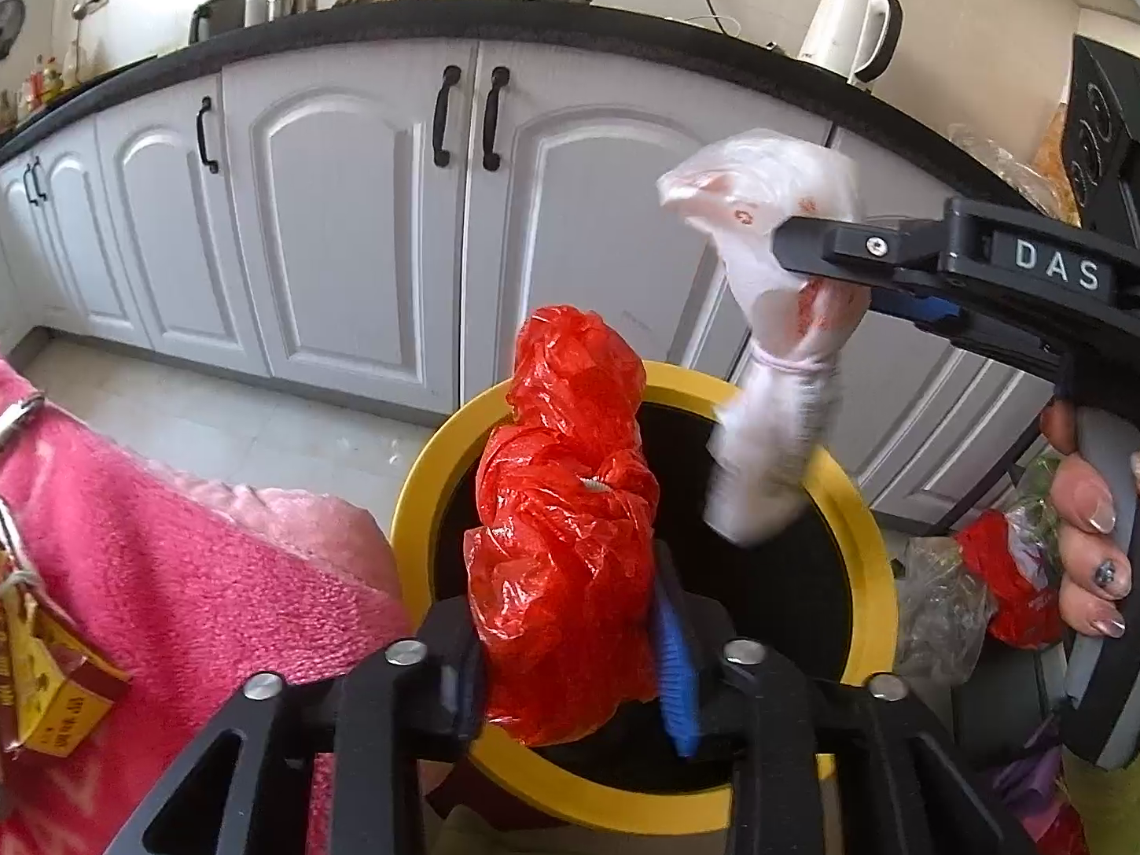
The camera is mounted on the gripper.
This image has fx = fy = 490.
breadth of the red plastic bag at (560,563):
0.04 m
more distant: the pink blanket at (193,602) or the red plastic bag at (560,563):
the pink blanket
